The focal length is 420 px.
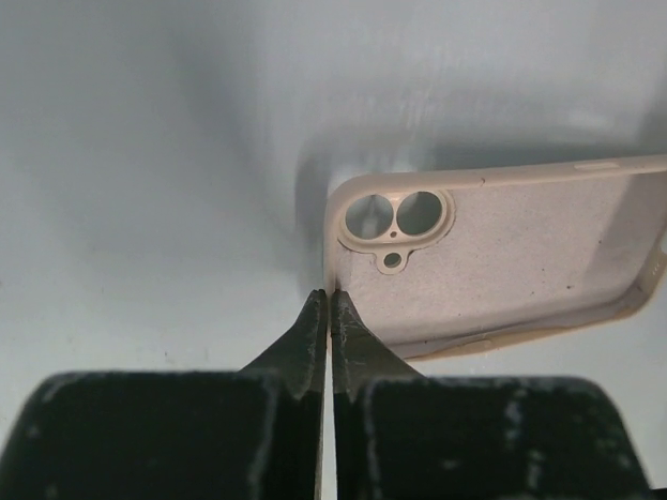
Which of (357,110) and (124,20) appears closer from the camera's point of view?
(124,20)

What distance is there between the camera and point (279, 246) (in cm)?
15.3

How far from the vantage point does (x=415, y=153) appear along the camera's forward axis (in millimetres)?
143

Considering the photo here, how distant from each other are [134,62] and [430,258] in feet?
0.369

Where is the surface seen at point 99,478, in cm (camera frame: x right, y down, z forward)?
(-1.7, 1.7, 3.0)

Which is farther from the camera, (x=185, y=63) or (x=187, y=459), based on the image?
(x=185, y=63)

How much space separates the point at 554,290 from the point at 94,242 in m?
0.179

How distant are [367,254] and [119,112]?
0.290 ft

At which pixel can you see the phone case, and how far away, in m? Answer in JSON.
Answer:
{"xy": [514, 251], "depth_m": 0.159}

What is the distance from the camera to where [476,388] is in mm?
34

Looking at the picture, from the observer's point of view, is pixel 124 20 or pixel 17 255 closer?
pixel 124 20

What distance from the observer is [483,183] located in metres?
0.135

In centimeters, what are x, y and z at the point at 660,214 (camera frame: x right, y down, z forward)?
(13.4, -1.4, 16.9)

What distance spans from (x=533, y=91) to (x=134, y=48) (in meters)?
0.124

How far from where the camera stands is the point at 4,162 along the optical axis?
0.123 meters

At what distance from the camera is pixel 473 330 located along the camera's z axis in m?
0.177

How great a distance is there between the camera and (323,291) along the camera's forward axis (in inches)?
5.74

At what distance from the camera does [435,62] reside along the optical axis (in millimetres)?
129
